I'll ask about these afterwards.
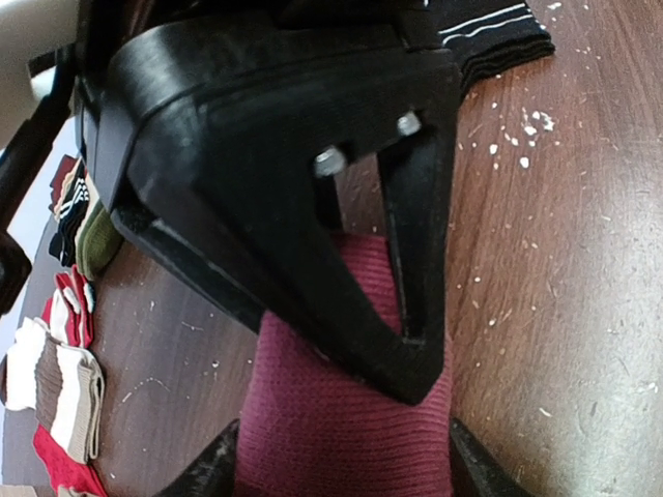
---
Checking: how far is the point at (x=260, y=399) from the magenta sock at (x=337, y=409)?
About 0.7 inches
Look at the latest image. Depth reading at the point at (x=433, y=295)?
About 2.9 inches
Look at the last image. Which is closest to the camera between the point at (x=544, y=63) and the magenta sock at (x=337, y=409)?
The magenta sock at (x=337, y=409)
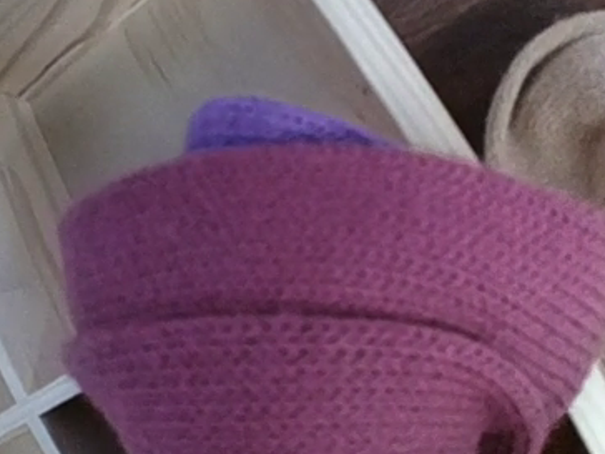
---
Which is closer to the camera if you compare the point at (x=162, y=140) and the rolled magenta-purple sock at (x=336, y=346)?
The rolled magenta-purple sock at (x=336, y=346)
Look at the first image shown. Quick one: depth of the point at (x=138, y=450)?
About 6.2 inches
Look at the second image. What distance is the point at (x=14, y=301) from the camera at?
About 4.2 inches
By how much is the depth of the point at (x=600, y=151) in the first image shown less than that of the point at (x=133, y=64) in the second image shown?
1.6 inches
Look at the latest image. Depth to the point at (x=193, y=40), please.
About 5.2 inches
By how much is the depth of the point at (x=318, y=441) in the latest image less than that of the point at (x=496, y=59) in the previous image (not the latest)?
2.7 inches
